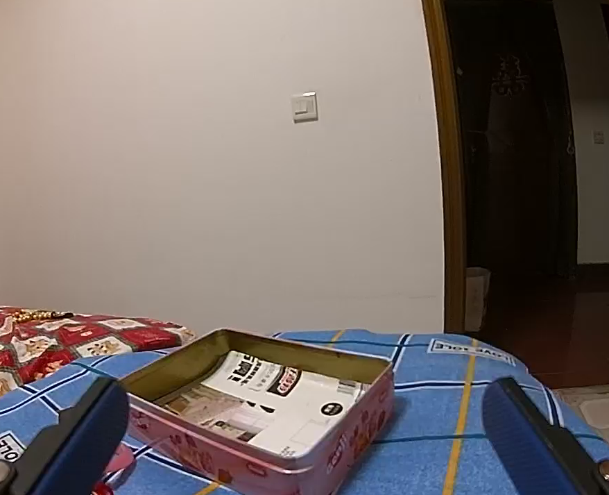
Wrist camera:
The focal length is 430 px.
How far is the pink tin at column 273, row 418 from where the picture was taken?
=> 34.6 cm
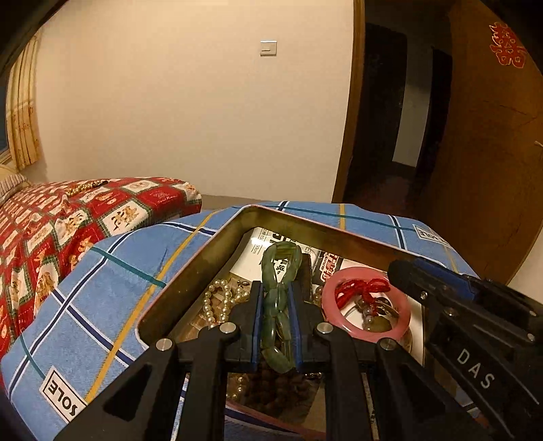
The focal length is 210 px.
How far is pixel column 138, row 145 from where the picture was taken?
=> 116.5 cm
